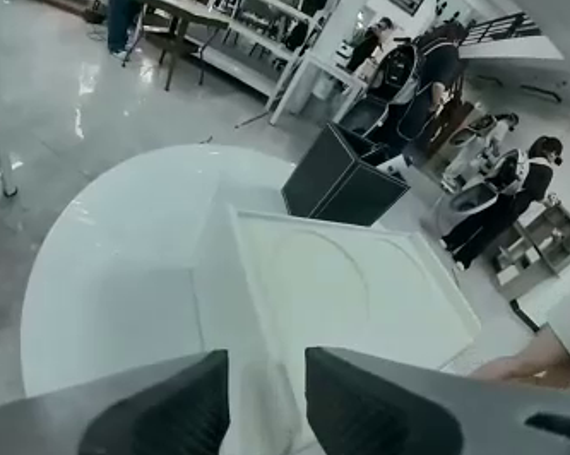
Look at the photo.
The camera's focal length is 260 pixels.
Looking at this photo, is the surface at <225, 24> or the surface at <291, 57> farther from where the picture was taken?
the surface at <291, 57>
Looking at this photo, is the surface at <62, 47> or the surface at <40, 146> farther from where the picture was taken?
the surface at <62, 47>
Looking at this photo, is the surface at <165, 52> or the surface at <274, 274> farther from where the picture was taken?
the surface at <165, 52>
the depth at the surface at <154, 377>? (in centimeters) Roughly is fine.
roughly 7cm
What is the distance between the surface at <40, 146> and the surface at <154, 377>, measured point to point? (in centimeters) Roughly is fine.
roughly 158cm
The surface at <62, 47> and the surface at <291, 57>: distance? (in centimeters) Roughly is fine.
roughly 227cm
